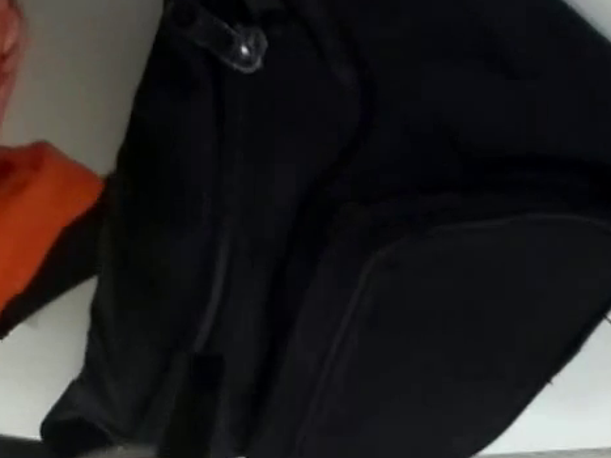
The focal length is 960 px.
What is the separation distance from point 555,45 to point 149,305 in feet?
0.51

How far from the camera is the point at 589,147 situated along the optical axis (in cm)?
29.9

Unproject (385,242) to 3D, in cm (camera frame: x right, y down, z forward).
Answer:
(2.4, 0.4, 29.4)

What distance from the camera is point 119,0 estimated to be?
12.39 inches

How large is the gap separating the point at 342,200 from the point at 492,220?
47 millimetres

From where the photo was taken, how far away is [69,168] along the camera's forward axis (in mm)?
251

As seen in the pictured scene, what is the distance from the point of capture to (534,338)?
1.112 feet

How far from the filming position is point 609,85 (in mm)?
288

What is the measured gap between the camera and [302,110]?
0.936 feet

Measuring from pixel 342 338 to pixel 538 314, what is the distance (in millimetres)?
70

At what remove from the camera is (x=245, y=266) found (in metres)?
0.31

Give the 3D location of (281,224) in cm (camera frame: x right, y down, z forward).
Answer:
(-0.7, -0.1, 30.3)

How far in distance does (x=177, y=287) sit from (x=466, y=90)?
112 millimetres

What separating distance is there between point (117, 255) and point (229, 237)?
0.152 ft

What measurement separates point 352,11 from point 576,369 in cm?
21.7

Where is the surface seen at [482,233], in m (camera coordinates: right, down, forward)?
(0.054, 0.002, 0.297)

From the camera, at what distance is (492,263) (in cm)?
30.7

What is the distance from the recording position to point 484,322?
32.7cm
